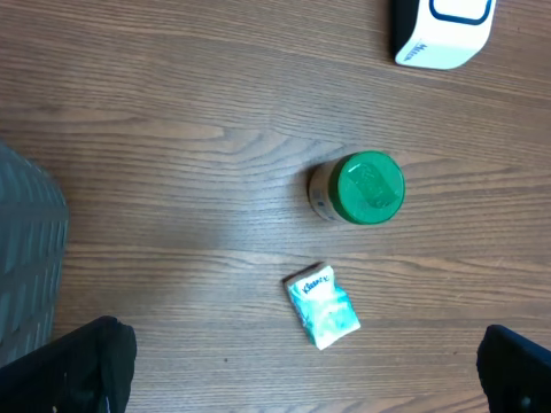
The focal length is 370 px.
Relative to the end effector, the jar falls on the right.
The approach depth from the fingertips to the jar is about 23 centimetres.
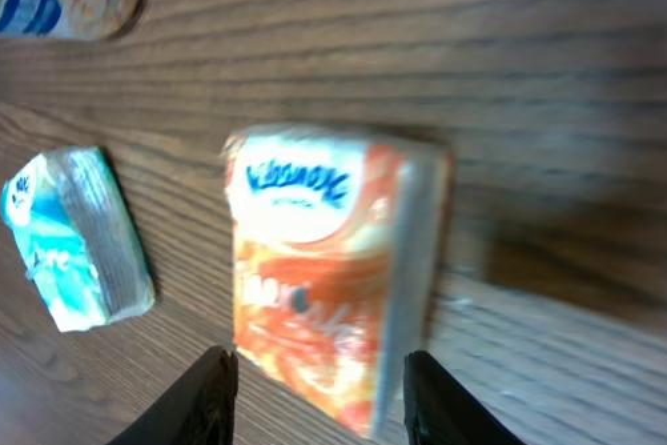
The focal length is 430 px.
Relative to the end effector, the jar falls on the left.
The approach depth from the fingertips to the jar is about 8 centimetres.
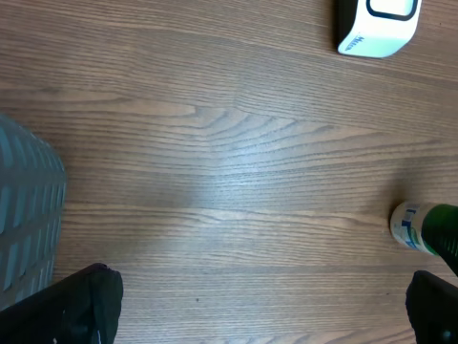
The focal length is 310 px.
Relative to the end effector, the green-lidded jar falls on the right.
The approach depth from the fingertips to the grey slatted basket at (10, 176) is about 8 centimetres.
